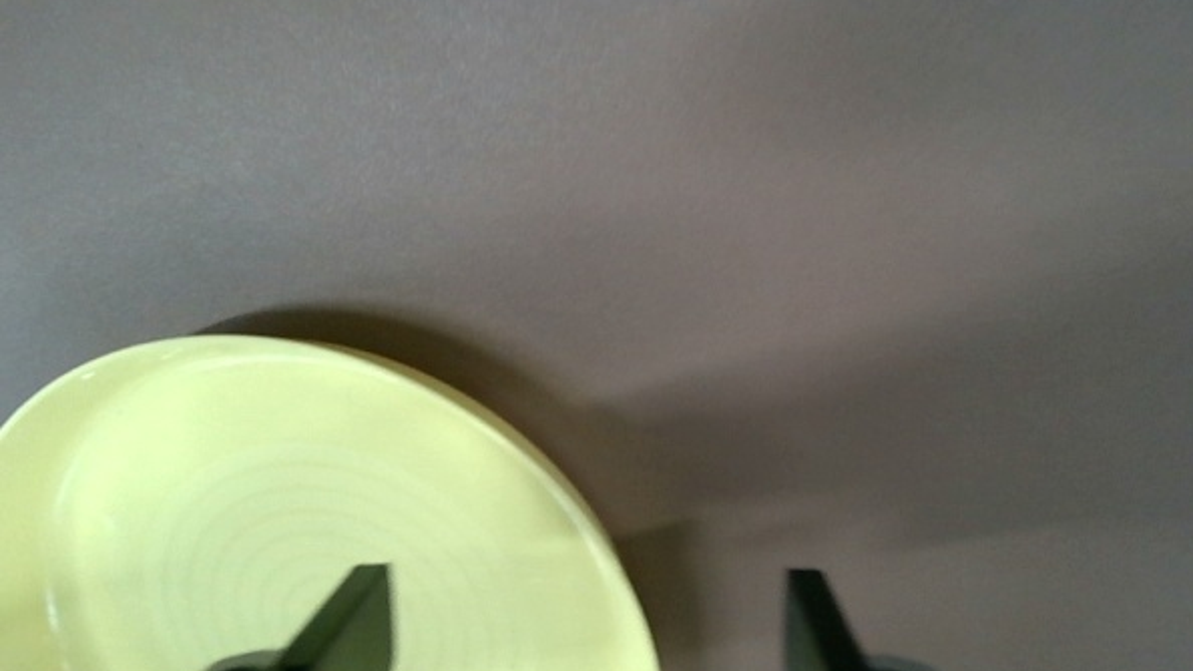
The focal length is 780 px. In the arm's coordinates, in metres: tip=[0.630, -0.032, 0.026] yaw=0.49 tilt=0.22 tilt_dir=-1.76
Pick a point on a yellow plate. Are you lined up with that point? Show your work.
Yellow plate: at (197, 483)
Where the gripper would land: (604, 571)
Offset right in the picture ~ -0.104 m
Offset up in the picture ~ 0.010 m
Picture right, in the arm's axes = (cos(yaw), sin(yaw)) = (cos(0.49), sin(0.49)) = (0.882, 0.471)
Picture up, in the arm's axes = (-sin(yaw), cos(yaw)) = (-0.471, 0.882)
Move = offset right * picture right + offset up * picture up = -0.104 * (0.882, 0.471) + 0.010 * (-0.471, 0.882) = (-0.096, -0.040) m
Goal = tip + move = (0.630, -0.032) + (-0.096, -0.040) = (0.534, -0.072) m
Length of the move = sqrt((-0.096)**2 + (-0.040)**2) = 0.104 m
Lined up (within 0.02 m)? 0.104 >= 0.02, so no
